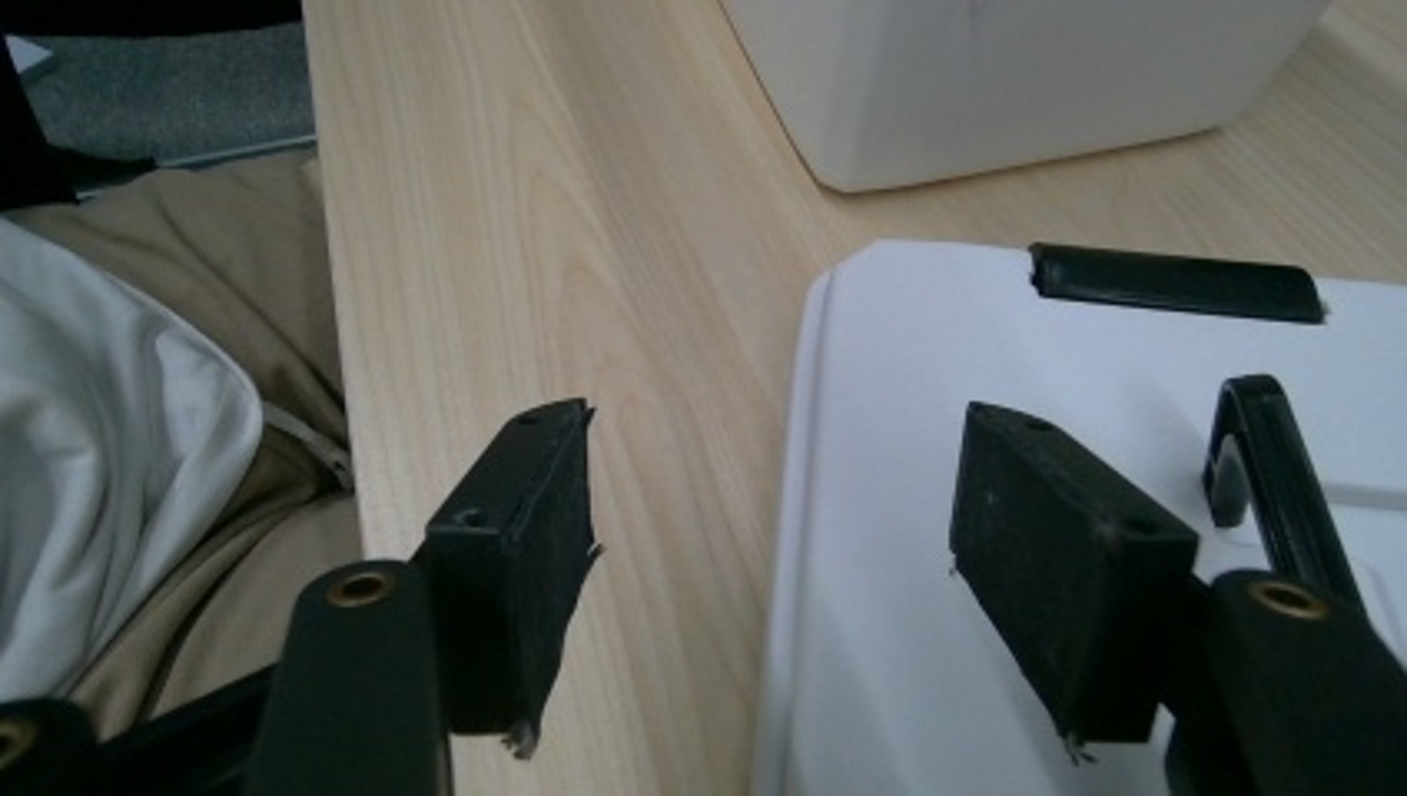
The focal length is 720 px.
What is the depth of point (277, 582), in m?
0.266
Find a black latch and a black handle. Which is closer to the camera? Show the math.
Black latch: at (1173, 280), depth ≈ 18.2 cm
Black handle: at (1262, 456), depth ≈ 11.4 cm
Depths: 11.4 < 18.2
Answer: black handle
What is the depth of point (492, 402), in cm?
19.7
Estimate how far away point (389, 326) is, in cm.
21.1
